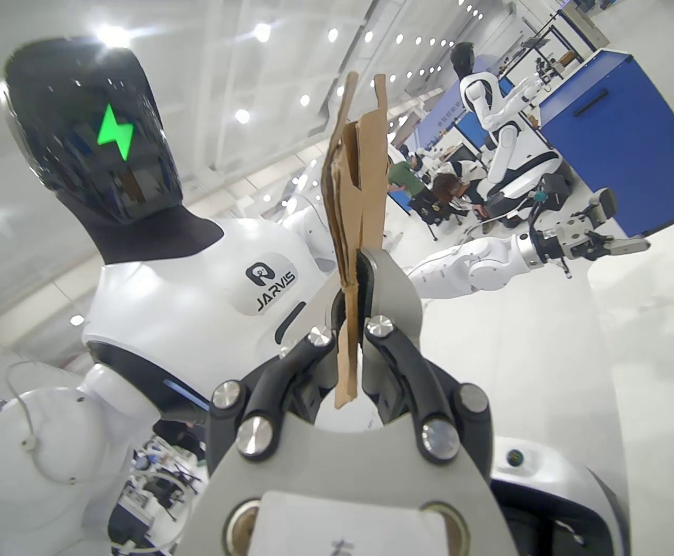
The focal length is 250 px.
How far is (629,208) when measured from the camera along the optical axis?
115.8 centimetres

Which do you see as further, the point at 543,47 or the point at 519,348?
the point at 543,47

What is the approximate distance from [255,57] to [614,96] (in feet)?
16.02

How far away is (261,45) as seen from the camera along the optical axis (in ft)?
12.96

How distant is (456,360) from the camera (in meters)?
1.78

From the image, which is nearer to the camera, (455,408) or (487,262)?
(455,408)

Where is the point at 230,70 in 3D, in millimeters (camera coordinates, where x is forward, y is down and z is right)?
(3902, -3183, -1829)

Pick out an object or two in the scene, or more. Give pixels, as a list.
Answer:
- cardboard (355, 173)

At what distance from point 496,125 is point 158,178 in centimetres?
253.5

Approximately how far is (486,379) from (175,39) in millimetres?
5221

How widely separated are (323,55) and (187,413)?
6337mm

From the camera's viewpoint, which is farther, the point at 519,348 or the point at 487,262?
the point at 519,348

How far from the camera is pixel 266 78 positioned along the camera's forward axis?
4.46 m

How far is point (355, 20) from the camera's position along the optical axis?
468.8 centimetres

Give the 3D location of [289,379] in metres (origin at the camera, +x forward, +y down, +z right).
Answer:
(0.074, 0.033, -0.016)

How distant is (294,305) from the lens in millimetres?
335

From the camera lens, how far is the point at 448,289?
0.57 m

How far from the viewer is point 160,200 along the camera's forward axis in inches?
12.52
